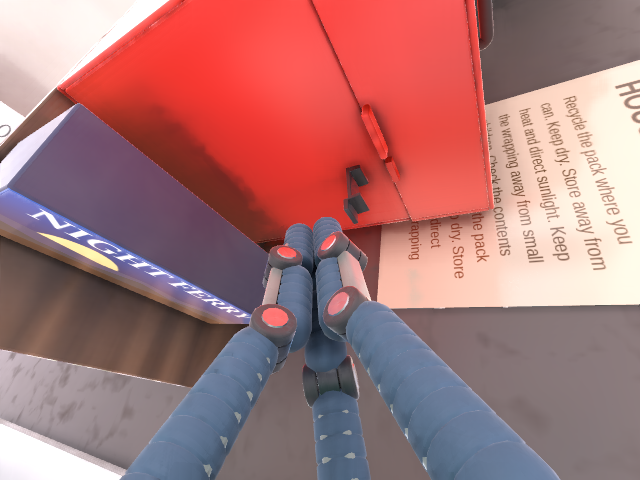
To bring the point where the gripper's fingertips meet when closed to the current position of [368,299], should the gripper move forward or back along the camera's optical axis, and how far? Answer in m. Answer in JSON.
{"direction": "back", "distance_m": 0.071}

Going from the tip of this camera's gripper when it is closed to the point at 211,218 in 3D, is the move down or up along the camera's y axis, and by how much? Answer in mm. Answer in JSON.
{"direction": "up", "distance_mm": 20}

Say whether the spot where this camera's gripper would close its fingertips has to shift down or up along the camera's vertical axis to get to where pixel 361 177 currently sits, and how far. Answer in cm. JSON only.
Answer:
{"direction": "up", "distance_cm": 5.5}

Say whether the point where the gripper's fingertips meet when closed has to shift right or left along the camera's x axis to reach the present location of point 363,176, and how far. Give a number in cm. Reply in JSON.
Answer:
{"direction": "right", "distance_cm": 3.8}

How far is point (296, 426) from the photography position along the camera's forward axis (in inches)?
10.62

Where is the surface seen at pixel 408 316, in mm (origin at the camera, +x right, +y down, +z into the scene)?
(78, 68, 273)

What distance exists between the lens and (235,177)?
0.281m

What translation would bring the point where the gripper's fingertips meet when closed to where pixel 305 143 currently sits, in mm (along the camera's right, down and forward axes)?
(-9, -77, 66)

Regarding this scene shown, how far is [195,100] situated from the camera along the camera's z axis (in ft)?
0.703

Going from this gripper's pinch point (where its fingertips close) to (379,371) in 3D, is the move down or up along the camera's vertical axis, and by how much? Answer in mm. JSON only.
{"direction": "down", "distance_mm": 25}

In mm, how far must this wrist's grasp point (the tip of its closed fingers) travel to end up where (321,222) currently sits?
14

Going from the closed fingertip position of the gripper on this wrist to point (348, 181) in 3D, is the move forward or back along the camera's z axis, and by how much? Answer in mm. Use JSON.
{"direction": "forward", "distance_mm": 72}

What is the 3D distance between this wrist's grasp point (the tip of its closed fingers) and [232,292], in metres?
0.109

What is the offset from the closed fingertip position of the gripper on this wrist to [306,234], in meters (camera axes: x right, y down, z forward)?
(-0.005, -0.007, -0.007)

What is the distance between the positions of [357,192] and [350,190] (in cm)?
1.8

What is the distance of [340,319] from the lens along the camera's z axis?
8.9 centimetres

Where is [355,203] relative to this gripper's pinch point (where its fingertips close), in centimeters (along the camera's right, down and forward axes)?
(2.9, -3.2, 6.6)

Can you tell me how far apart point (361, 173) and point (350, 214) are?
39 mm

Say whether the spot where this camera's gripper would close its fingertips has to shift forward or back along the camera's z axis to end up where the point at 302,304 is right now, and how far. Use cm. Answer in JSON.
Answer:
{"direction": "back", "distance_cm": 5.7}
